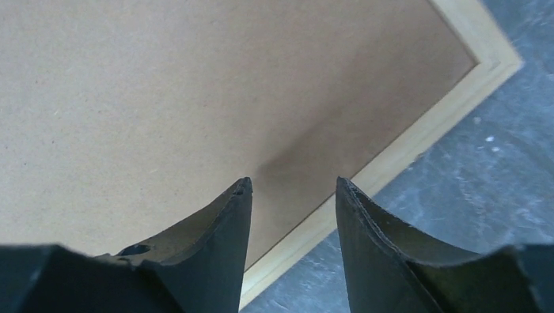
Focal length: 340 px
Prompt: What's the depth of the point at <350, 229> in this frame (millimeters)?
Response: ~110 mm

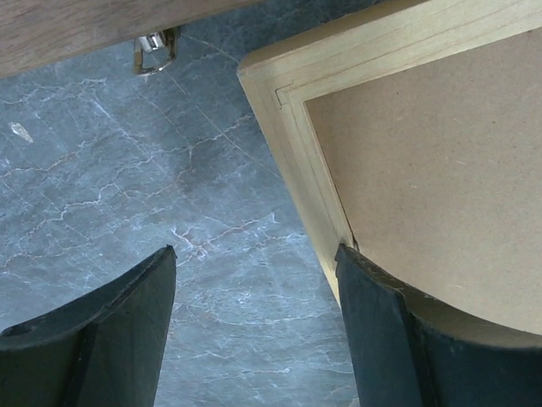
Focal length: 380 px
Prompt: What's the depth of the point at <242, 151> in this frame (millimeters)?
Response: ~146 mm

